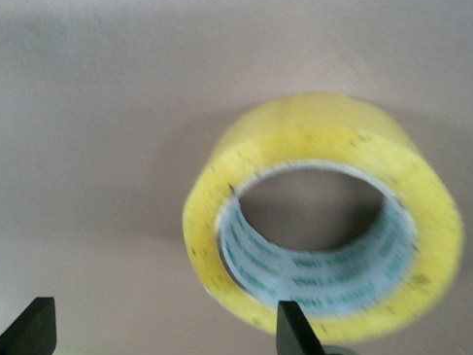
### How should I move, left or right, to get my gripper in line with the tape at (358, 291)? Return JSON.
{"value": "right"}

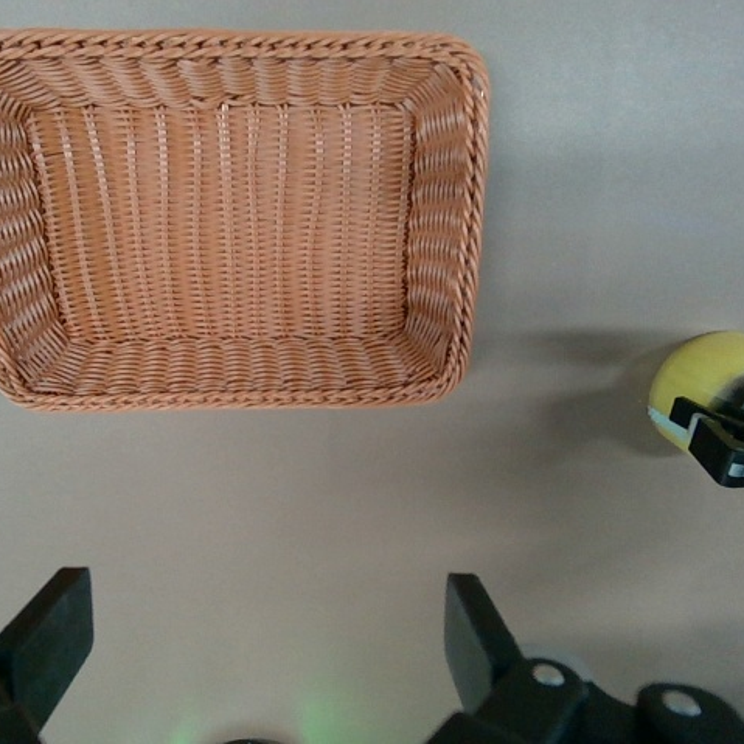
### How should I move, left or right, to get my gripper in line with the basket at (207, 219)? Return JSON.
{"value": "left"}

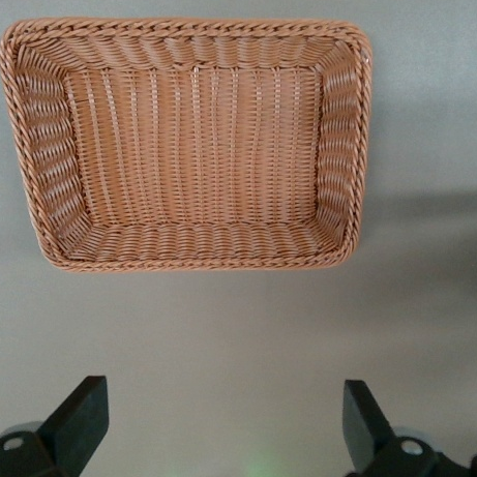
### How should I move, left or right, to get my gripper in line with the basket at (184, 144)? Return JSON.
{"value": "left"}

